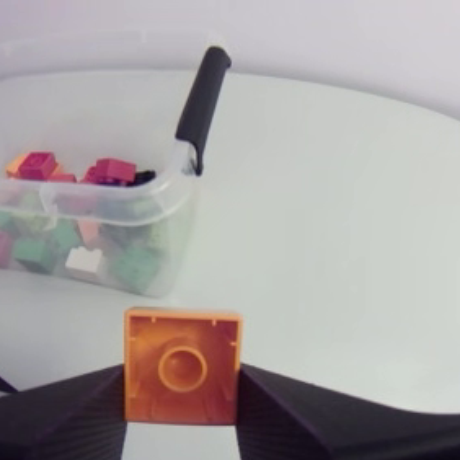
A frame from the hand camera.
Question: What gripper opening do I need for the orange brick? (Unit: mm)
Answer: 32

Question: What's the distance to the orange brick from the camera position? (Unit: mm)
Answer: 99

